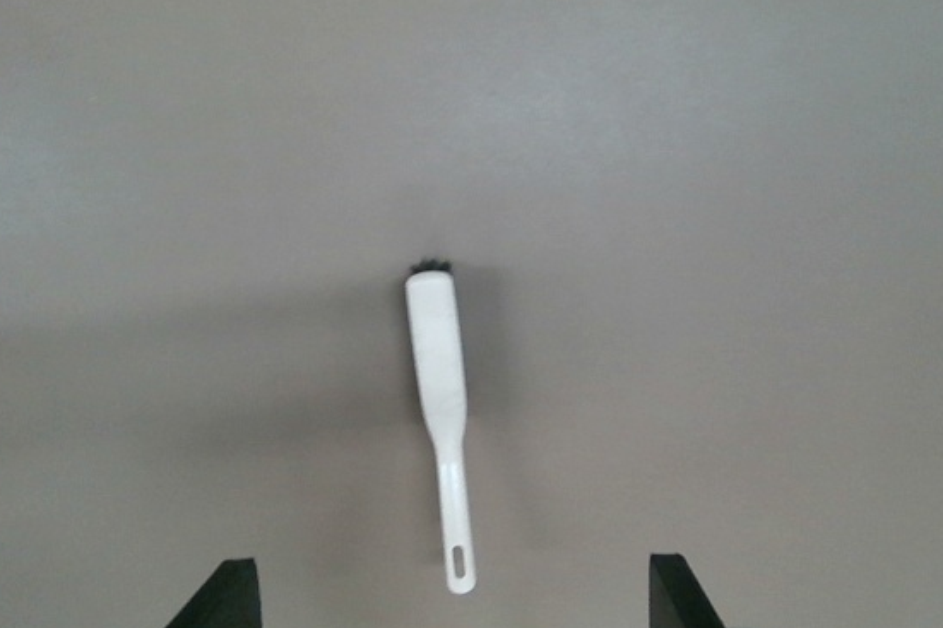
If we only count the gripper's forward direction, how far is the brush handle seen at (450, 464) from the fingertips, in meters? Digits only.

0.401

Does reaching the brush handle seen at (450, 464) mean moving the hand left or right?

left

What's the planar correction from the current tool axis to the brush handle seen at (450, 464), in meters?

0.027 to the left, 0.107 down

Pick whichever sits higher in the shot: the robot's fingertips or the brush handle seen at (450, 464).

the brush handle seen at (450, 464)

